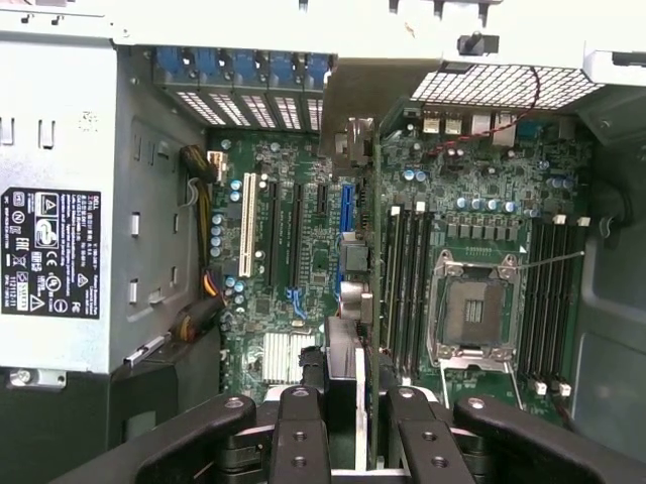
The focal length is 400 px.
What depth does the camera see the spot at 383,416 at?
approx. 11.0 cm
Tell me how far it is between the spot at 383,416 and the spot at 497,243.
approx. 26.9 cm
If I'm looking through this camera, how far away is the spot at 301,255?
approx. 34.1 cm
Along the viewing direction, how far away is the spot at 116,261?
approx. 20.4 cm
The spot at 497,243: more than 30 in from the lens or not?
no
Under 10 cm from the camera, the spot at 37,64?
no
